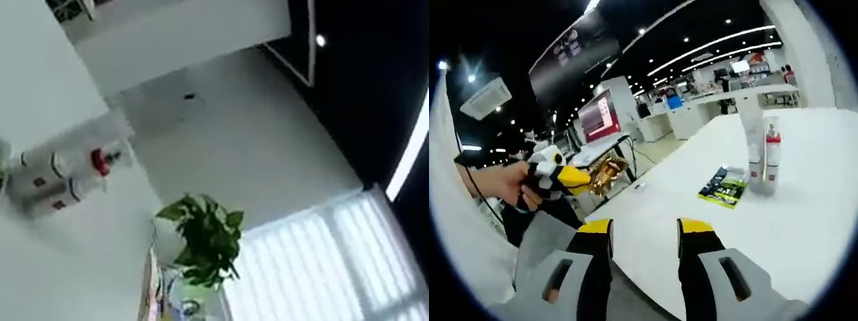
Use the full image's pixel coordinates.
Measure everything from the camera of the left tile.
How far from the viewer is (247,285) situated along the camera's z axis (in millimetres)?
2545

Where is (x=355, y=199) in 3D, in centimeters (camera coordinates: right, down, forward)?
(139.6, 32.7, 290.8)

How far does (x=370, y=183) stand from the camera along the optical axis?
2918 mm

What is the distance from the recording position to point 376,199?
9.432 feet

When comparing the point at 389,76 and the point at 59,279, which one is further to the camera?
the point at 389,76

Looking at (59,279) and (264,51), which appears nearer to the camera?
(59,279)

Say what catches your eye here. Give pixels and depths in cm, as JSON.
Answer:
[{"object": "potted plant", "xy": [202, 240], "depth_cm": 118.2}]

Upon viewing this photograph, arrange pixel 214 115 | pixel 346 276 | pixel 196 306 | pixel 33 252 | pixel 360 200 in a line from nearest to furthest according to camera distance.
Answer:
1. pixel 33 252
2. pixel 196 306
3. pixel 346 276
4. pixel 360 200
5. pixel 214 115

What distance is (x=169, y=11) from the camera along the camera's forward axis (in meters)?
2.634

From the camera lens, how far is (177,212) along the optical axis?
4.477ft

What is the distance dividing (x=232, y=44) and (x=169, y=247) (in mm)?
2411

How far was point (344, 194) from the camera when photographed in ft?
9.458

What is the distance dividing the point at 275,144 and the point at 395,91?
1.349 meters

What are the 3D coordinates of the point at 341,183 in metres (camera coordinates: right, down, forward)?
(1.252, 0.191, 2.947)

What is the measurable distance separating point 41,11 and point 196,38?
2.240 meters

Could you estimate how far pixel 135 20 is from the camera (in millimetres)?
2587

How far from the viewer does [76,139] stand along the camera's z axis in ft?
1.267

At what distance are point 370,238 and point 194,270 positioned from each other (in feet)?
6.731
